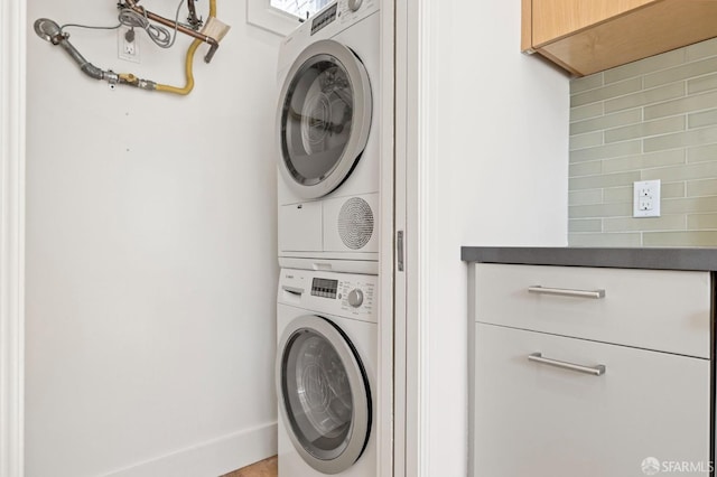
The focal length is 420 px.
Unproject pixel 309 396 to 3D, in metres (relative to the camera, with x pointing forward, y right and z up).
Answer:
(1.48, -0.17, -0.55)

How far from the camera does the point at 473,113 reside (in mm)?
1149

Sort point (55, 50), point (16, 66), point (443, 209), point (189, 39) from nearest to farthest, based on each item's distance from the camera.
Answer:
point (16, 66)
point (443, 209)
point (55, 50)
point (189, 39)

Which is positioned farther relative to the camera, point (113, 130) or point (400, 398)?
point (113, 130)

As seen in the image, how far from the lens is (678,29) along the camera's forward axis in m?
1.21

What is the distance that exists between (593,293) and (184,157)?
1.42 m

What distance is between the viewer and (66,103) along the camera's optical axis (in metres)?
1.37

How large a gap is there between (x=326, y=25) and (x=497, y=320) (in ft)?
3.36

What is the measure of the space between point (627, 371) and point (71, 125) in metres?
1.68

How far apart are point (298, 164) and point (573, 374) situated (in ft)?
3.30

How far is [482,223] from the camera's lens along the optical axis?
1.18 meters

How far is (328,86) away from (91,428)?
138 cm

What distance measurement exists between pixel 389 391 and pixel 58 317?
3.56ft

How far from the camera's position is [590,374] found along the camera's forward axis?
34.5 inches

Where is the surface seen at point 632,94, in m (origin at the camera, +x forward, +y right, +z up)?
(1.42, 0.92, 0.48)

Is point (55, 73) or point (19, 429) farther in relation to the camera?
point (55, 73)

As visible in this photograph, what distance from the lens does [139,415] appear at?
1.51m

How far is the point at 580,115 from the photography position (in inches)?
60.3

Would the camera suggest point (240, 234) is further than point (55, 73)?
Yes

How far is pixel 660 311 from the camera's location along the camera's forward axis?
0.79 m

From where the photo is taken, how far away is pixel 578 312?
90 cm

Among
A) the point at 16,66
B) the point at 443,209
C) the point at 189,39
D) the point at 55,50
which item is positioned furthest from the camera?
the point at 189,39

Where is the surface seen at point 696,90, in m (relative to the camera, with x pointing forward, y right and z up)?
(1.30, 1.03, 0.45)
